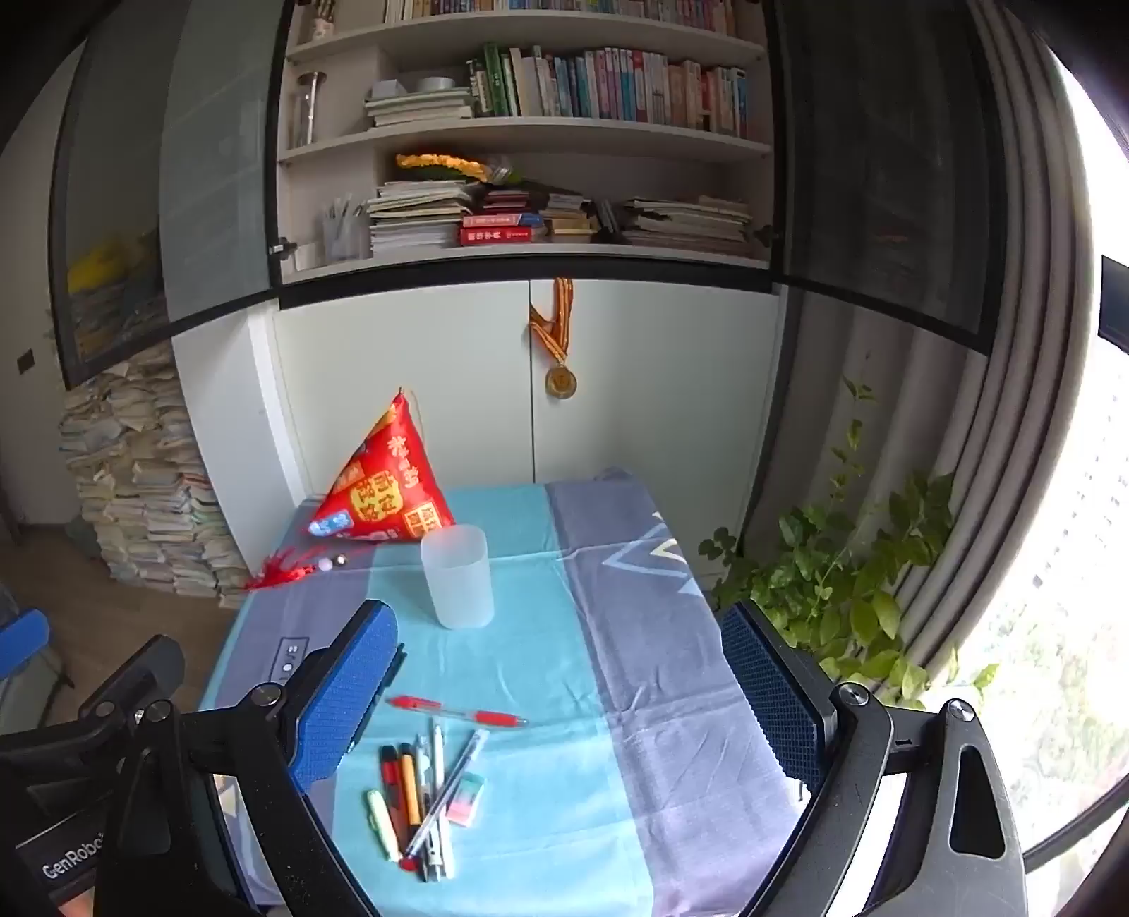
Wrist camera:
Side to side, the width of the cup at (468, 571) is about 2.5 inches.
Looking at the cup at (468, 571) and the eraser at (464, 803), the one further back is the cup.
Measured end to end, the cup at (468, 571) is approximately 4.4 inches.
